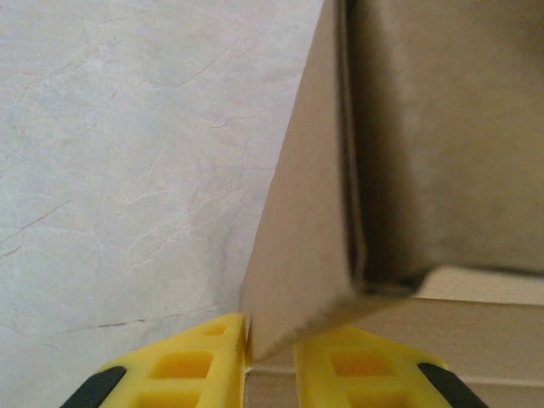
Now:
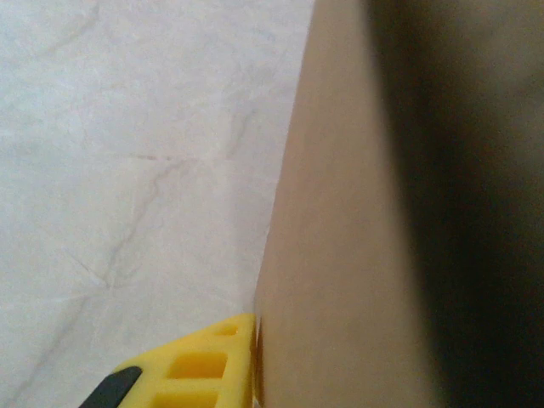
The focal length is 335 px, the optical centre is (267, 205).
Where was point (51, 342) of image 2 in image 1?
out of view
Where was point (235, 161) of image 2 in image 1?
[224, 305]
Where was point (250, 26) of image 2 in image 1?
[202, 109]
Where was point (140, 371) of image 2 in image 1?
on the gripper
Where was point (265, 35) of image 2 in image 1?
[222, 120]
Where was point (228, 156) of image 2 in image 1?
[214, 301]
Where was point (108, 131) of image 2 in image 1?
[49, 293]
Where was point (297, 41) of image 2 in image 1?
[258, 125]
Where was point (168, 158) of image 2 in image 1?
[142, 320]
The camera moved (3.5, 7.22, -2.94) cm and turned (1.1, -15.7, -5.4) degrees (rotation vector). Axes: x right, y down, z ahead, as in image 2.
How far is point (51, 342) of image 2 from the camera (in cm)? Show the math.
In image 1: out of view, so can't triangulate
Estimated depth ≈ 13.0 cm
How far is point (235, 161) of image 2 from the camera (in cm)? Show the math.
In image 1: (224, 305)
Lens distortion: small
Corrected for the turn = (224, 305) rotated by (-1.1, 15.7, 5.4) degrees = (307, 312)
Shift in y = 312 - 161 = 151 px
Pixels from centre = 312 - 205 = 107 px
Depth = (focal length × move down - pixels from centre × move ahead) / shift = (335 × 7.22 - 107 × (-2.94)) / 151 = (2418.7 - (-314.58)) / 151 = 2733.28 / 151 = 18.1 cm
